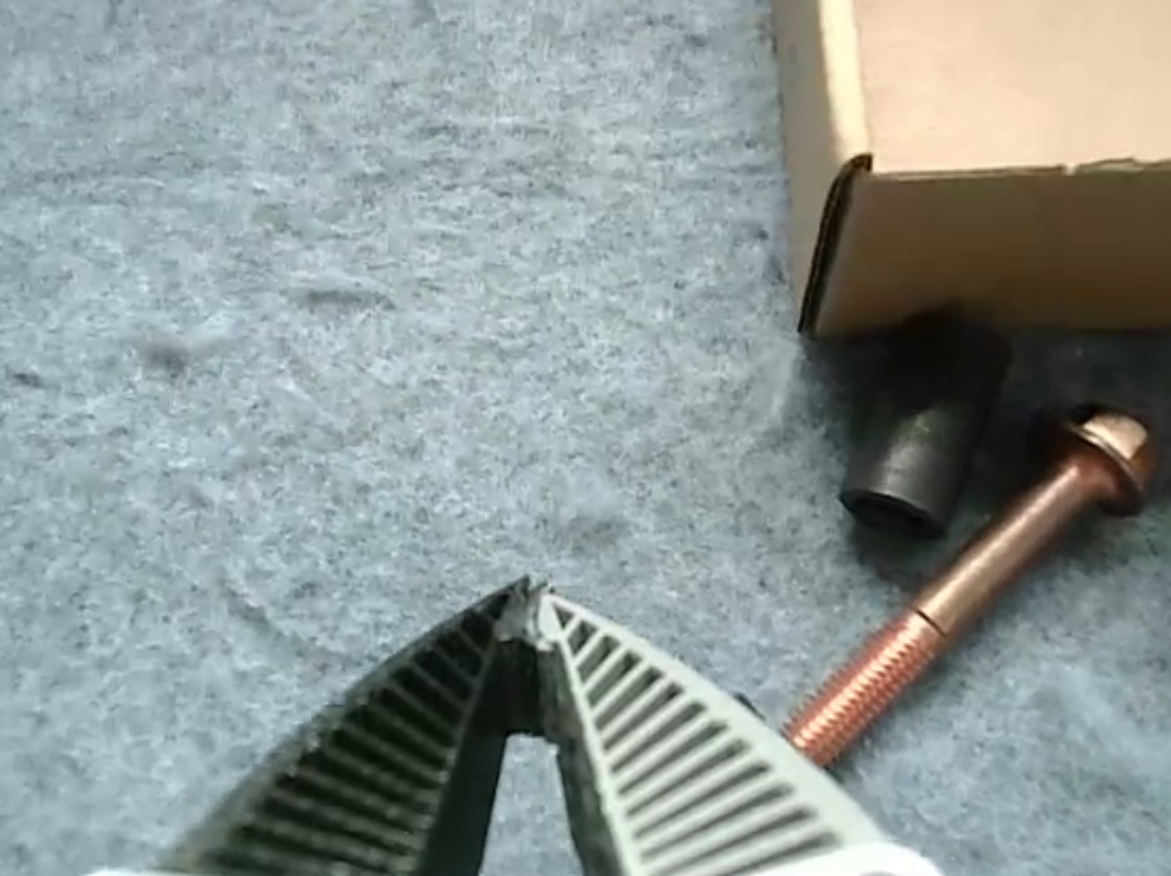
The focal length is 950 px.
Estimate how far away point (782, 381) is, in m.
0.17
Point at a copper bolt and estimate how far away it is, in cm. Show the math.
Location: (1102, 447)
Endpoints: (789, 719), (1145, 428)
Size in the image = √((1145 - 789)² + (719 - 428)²) = 460 px
Actual size ≈ 7.1 cm
Distance = focal length × actual size / size in the image = 950 × 7.1 / 460 = 14.7 cm
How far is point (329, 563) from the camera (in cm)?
16.9
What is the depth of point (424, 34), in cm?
20.4
